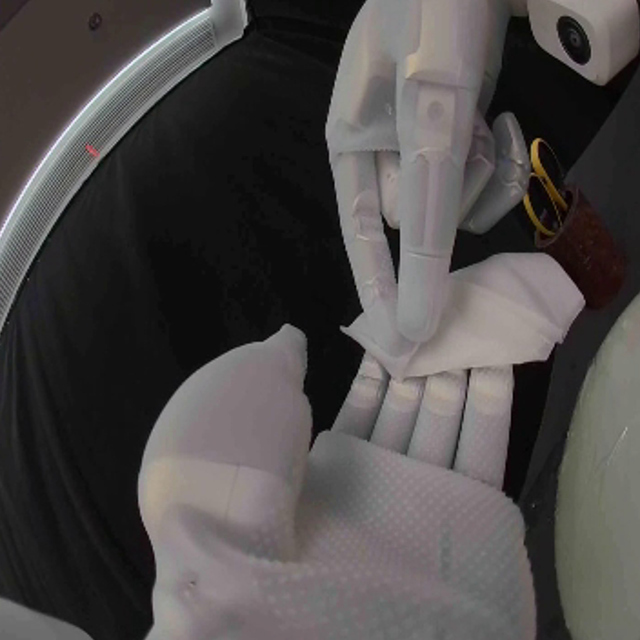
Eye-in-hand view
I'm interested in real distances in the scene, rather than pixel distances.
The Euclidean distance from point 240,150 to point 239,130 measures ten centimetres.
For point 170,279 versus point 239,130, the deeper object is point 239,130.
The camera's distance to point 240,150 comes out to seventy-five centimetres.
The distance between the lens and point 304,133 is seventy-six centimetres.
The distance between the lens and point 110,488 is forty-nine centimetres.
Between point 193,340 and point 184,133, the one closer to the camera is point 193,340.
